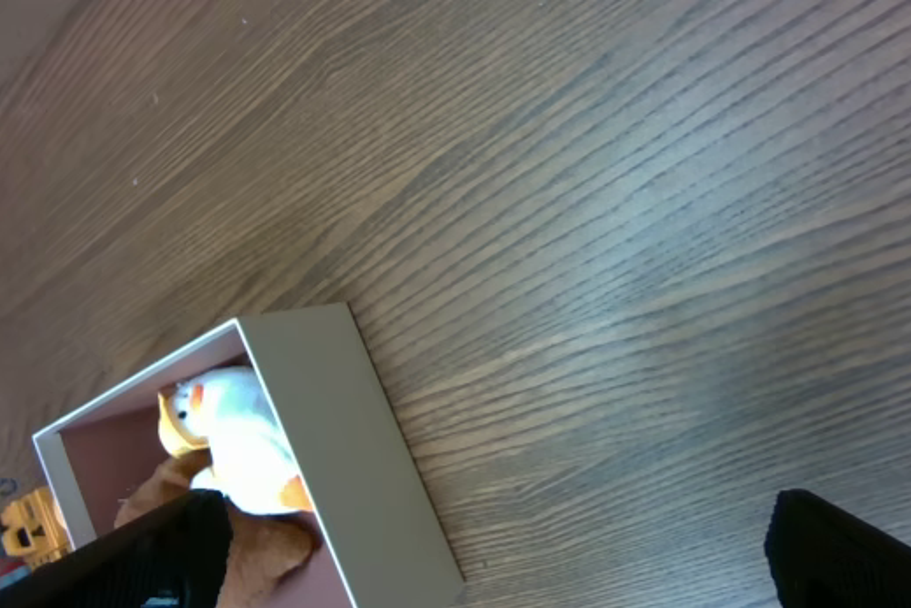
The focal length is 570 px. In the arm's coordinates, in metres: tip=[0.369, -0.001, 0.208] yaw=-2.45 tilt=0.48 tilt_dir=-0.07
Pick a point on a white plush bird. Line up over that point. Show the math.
White plush bird: at (216, 412)
Where the gripper would land: (638, 341)
Gap right in the picture ≈ -0.235 m
Gap up in the picture ≈ -0.048 m
Picture right, in the arm's axes = (cos(yaw), sin(yaw)) = (cos(-2.45), sin(-2.45)) = (-0.770, -0.638)
Picture up, in the arm's axes = (-sin(yaw), cos(yaw)) = (0.638, -0.770)
Move = gap right * picture right + gap up * picture up = -0.235 * (-0.770, -0.638) + (-0.048) * (0.638, -0.770) = (0.150, 0.187) m
Goal = tip + move = (0.369, -0.001) + (0.150, 0.187) = (0.519, 0.186) m
Distance to move = sqrt(0.150^2 + 0.187^2) = 0.240 m
Lined up to begin with (within 0.02 m)? 0.240 >= 0.02, so no
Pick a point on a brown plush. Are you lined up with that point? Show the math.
Brown plush: at (271, 547)
Where the gripper would land: (638, 341)
Gap right in the picture ≈ -0.220 m
Gap up in the picture ≈ -0.141 m
Picture right, in the arm's axes = (cos(yaw), sin(yaw)) = (cos(-2.45), sin(-2.45)) = (-0.770, -0.638)
Picture up, in the arm's axes = (-sin(yaw), cos(yaw)) = (0.638, -0.770)
Move = gap right * picture right + gap up * picture up = -0.220 * (-0.770, -0.638) + (-0.141) * (0.638, -0.770) = (0.079, 0.249) m
Goal = tip + move = (0.369, -0.001) + (0.079, 0.249) = (0.448, 0.248) m
Distance to move = sqrt(0.079^2 + 0.249^2) = 0.261 m
Lined up (within 0.02 m)? 0.261 >= 0.02, so no
